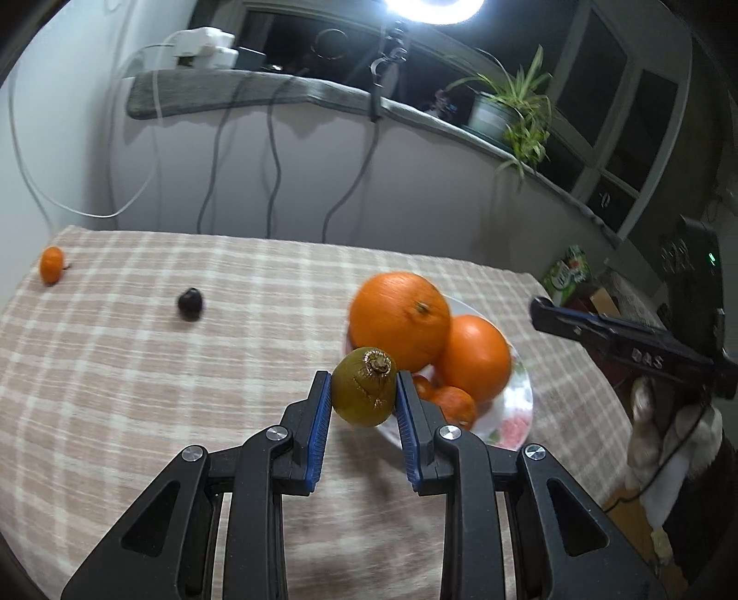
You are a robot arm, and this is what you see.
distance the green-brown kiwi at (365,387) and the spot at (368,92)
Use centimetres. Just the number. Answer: 46.2
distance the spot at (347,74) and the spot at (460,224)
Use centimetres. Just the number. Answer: 41.2
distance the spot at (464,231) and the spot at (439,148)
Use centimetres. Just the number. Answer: 22.0
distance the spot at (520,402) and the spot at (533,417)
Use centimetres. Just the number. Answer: 5.4
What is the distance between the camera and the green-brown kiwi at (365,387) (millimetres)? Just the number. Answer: 112
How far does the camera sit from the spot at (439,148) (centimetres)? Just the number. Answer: 46.2
